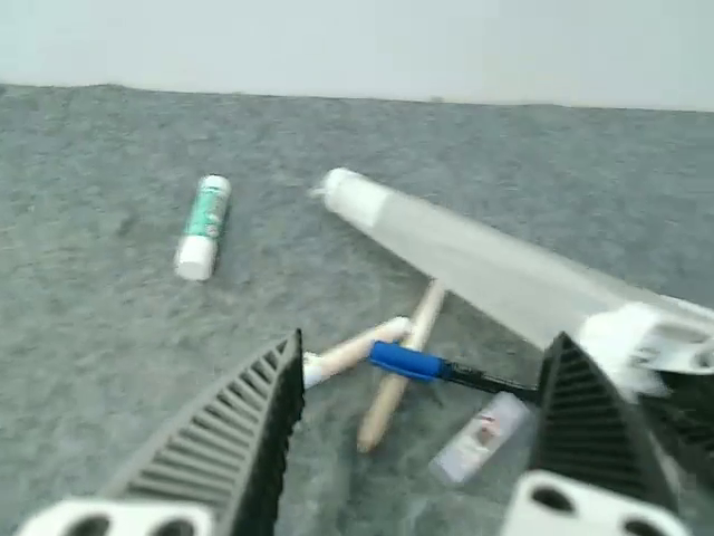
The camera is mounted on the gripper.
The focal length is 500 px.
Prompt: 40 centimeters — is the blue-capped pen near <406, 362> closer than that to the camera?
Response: Yes

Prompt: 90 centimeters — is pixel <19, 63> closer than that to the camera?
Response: Yes

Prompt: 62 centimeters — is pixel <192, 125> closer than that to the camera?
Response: Yes

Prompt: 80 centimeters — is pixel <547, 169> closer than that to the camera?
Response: Yes

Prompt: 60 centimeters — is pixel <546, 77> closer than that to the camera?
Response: Yes

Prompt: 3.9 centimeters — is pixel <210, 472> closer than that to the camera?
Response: No

